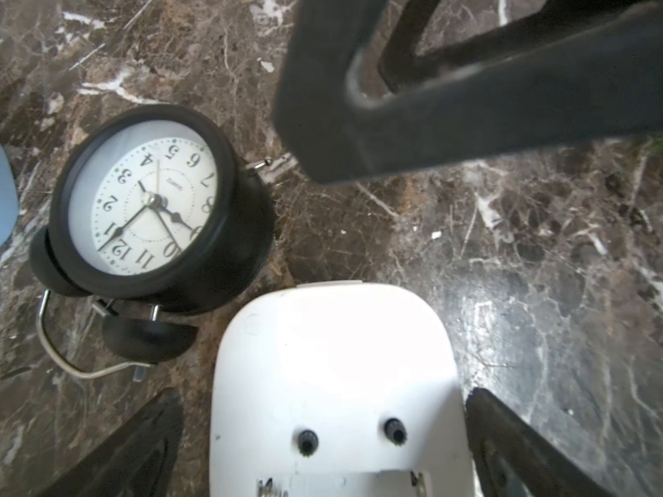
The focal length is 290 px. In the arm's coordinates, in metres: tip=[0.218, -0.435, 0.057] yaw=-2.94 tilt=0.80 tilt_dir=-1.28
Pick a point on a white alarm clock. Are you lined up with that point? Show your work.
White alarm clock: at (332, 360)
Spot straight below the gripper: (326, 400)
Error right in the picture: about 0.002 m
Error up in the picture: about 0.012 m
Picture right, in the arm's axes = (cos(yaw), sin(yaw)) = (cos(-2.94), sin(-2.94)) = (-0.980, -0.200)
Picture up, in the arm's axes = (-sin(yaw), cos(yaw)) = (0.200, -0.980)
Move = error right * picture right + error up * picture up = 0.002 * (-0.980, -0.200) + 0.012 * (0.200, -0.980) = (0.000, -0.012) m
Target = tip + move = (0.218, -0.435) + (0.000, -0.012) = (0.218, -0.447) m
Distance to move = sqrt(0.000^2 + (-0.012)^2) = 0.012 m
Lined up (within 0.02 m)? 0.012 < 0.02, so yes
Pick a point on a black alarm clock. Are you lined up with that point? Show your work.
Black alarm clock: at (149, 206)
Spot straight below the gripper: (326, 400)
Error right in the picture: about -0.076 m
Error up in the picture: about 0.071 m
Picture right, in the arm's axes = (cos(yaw), sin(yaw)) = (cos(-2.94), sin(-2.94)) = (-0.980, -0.200)
Picture up, in the arm's axes = (-sin(yaw), cos(yaw)) = (0.200, -0.980)
Move = error right * picture right + error up * picture up = -0.076 * (-0.980, -0.200) + 0.071 * (0.200, -0.980) = (0.089, -0.054) m
Target = tip + move = (0.218, -0.435) + (0.089, -0.054) = (0.307, -0.489) m
Distance to move = sqrt(0.089^2 + (-0.054)^2) = 0.104 m
Lined up (within 0.02 m)? 0.104 >= 0.02, so no
